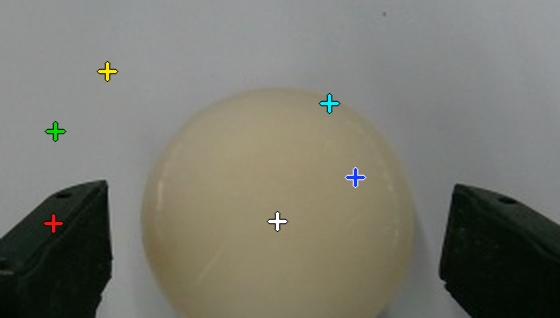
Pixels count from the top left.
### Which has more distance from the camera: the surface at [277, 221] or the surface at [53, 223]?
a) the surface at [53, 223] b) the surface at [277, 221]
b

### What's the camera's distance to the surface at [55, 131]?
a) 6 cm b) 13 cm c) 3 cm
b

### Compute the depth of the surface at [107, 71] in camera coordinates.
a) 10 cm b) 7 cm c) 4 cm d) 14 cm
d

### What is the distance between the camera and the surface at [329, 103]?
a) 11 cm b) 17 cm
a

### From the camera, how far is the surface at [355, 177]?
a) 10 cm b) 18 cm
a

